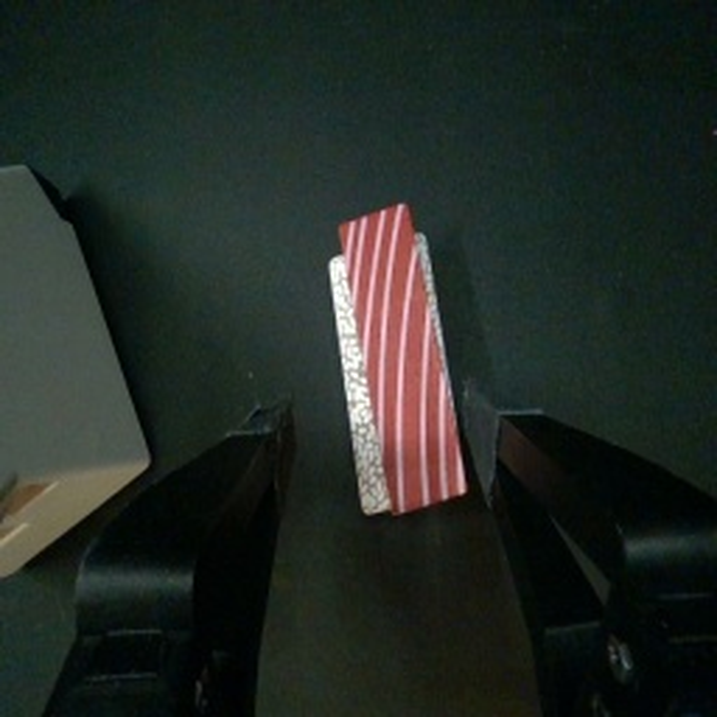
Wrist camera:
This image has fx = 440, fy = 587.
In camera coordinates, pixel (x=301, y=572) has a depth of 0.162 m.
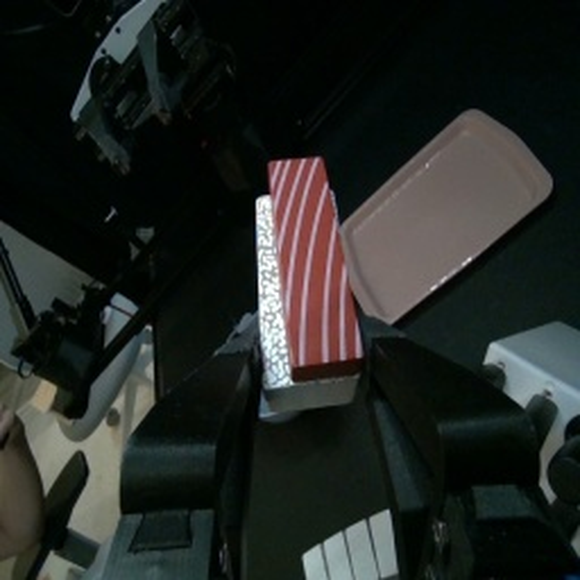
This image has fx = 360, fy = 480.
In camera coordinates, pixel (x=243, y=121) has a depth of 0.574 m.
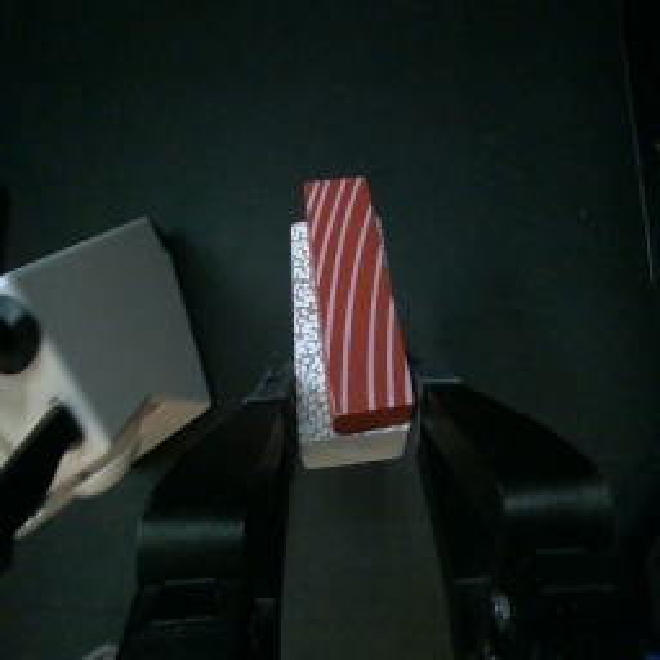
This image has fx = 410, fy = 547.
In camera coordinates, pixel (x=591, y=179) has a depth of 0.221 m.
